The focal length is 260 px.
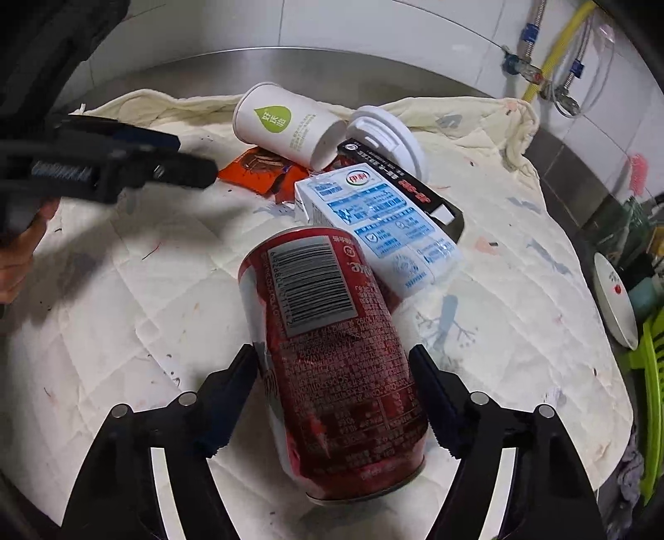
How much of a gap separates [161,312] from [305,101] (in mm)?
199

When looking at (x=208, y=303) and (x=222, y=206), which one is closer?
(x=208, y=303)

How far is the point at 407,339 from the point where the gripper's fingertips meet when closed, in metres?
0.056

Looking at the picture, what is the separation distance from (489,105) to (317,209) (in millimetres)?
382

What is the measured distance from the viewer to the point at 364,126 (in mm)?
180

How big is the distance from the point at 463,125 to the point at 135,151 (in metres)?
0.430

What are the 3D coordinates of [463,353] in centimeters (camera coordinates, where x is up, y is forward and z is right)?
(-4.9, 15.6, 9.3)

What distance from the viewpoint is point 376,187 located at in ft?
0.554

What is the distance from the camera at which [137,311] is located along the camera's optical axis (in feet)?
0.456

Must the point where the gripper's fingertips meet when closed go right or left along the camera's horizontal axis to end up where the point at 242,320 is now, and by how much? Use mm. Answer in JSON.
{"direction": "left", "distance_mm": 55}

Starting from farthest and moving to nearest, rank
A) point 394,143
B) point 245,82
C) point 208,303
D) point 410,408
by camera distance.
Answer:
point 245,82, point 394,143, point 208,303, point 410,408

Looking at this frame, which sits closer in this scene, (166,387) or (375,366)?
(375,366)

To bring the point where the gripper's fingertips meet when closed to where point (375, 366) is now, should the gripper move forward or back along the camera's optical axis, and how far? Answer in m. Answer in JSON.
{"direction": "back", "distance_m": 0.046}

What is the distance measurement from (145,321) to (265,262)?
0.364ft

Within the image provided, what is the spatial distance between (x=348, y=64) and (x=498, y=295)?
34.5cm

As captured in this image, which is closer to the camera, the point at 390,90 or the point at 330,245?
the point at 330,245

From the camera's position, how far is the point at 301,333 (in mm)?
86

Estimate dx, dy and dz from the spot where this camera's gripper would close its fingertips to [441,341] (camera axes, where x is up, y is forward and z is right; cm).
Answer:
(-0.3, 3.0, 7.4)

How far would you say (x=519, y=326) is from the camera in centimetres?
17.3

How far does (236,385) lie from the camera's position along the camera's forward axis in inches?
3.41

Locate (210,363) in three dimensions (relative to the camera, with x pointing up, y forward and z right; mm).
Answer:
(-47, 132, -70)

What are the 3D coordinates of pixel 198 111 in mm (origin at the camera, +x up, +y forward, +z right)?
(236, 260, -184)

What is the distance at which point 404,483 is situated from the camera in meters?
0.068

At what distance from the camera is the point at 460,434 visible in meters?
0.062

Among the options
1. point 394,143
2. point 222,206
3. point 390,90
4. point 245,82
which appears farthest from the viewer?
point 390,90

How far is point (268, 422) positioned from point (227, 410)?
0.054 metres

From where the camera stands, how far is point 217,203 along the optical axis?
19.9cm
